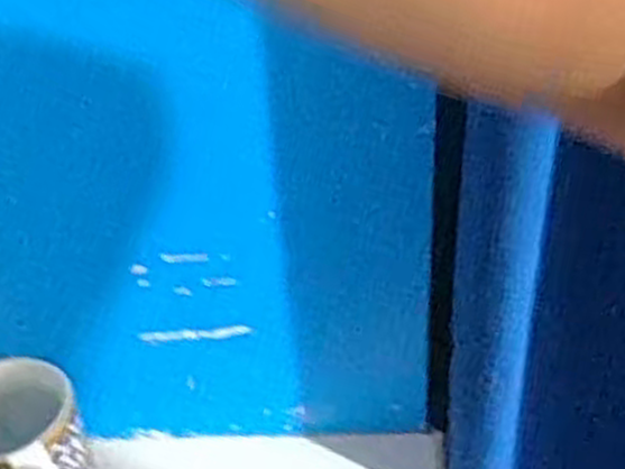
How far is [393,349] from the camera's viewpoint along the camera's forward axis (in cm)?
63.6

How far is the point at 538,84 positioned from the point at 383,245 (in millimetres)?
312

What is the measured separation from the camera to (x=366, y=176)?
21.04 inches

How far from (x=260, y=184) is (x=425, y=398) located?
0.229 meters

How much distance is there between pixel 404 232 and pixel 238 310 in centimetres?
13.3

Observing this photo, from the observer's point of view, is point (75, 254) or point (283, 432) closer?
point (75, 254)

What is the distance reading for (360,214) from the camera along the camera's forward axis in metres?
0.559

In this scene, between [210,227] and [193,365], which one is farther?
[193,365]

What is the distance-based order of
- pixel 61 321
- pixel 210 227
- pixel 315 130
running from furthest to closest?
pixel 61 321
pixel 210 227
pixel 315 130

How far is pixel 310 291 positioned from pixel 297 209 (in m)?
0.072

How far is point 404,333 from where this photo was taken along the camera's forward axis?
0.626m

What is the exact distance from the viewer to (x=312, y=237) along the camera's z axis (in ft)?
1.893

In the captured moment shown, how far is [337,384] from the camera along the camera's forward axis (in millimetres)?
663

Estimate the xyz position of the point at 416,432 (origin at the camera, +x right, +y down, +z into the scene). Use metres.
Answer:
(0.081, 0.153, 0.691)

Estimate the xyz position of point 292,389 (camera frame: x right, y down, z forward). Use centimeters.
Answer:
(-1.4, 11.5, 66.9)

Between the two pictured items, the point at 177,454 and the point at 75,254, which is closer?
the point at 75,254

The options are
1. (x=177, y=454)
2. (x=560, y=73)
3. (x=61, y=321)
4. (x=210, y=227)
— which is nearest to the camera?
(x=560, y=73)

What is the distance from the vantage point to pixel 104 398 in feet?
2.239

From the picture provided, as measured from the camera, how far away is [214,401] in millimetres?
682

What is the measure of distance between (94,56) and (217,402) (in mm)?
296

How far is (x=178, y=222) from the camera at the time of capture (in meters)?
0.575

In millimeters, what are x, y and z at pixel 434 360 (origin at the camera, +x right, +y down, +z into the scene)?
(91, 93, 659)
